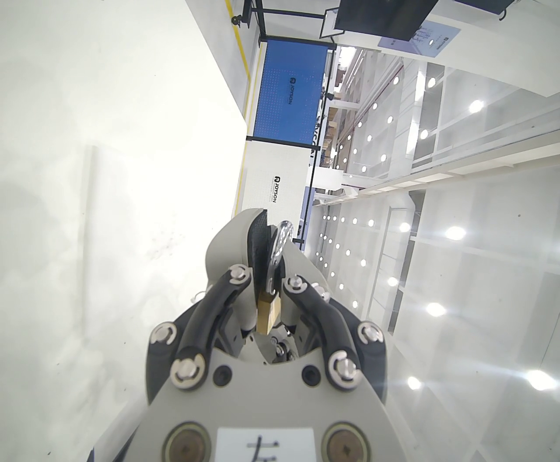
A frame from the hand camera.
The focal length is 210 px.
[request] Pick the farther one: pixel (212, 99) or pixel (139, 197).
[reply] pixel (212, 99)
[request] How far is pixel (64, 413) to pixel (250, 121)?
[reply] ~338.2cm
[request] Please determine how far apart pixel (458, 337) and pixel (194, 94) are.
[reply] ~519.0cm
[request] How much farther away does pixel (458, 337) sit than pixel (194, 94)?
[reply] ~321.1cm
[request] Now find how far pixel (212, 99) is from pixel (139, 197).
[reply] ~25.3cm
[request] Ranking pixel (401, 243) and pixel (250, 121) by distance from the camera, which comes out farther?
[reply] pixel (401, 243)
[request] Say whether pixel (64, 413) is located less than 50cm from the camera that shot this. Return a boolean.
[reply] true
